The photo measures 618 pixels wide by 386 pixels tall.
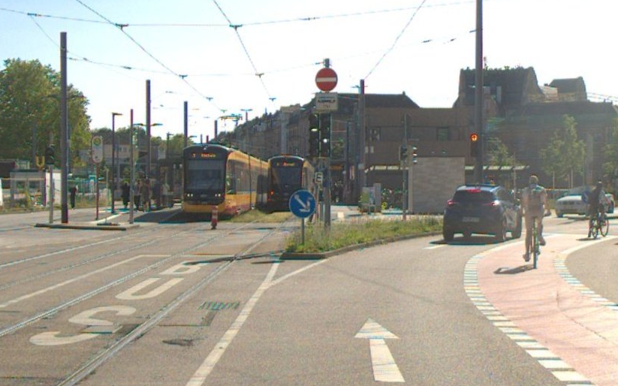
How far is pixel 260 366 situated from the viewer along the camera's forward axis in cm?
1068

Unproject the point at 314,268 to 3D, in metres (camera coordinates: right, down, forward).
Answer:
(0.10, 1.40, 23.74)

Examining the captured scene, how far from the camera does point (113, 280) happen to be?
20385 mm

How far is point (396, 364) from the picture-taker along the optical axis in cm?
1067

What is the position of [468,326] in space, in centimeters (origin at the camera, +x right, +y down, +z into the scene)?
(185, 146, 1387)

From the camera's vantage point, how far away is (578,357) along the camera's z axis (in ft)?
36.4

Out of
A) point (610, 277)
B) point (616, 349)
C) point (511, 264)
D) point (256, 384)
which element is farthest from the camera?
point (511, 264)

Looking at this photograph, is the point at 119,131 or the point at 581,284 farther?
the point at 119,131

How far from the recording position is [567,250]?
31.0 metres

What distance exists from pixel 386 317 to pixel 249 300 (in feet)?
8.55

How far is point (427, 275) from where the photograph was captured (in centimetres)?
2211

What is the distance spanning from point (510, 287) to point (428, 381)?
10.4 meters

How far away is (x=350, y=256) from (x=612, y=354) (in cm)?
1579

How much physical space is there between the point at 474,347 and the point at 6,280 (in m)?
11.3

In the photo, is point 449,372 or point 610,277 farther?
point 610,277

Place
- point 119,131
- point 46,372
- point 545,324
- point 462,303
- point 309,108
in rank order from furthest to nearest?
1. point 119,131
2. point 309,108
3. point 462,303
4. point 545,324
5. point 46,372

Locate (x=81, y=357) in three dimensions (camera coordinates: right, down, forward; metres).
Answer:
(-2.05, 1.42, 11.14)

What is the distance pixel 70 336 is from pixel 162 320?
1951 millimetres

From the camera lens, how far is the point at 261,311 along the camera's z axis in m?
15.3

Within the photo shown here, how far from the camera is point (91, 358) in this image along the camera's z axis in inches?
440

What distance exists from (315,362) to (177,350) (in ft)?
4.84

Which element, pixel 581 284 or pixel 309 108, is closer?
pixel 581 284

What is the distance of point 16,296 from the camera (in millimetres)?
17562
